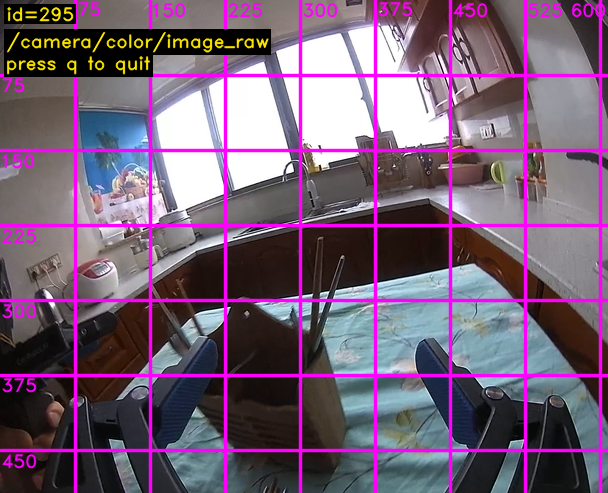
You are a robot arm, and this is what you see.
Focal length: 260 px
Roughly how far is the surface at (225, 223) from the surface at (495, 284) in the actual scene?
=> Roughly 186.2 cm.
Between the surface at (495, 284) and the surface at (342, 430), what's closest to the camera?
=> The surface at (342, 430).
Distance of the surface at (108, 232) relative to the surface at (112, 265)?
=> Roughly 45.8 cm.
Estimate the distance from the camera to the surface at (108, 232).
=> Roughly 133.0 cm.
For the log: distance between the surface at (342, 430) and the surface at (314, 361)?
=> Roughly 11.0 cm.
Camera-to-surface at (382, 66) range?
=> Roughly 147.2 cm.
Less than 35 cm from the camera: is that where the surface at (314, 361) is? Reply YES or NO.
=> YES.
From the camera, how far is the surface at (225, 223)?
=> Roughly 195.5 cm.
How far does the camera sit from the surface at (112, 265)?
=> Roughly 104.8 cm.
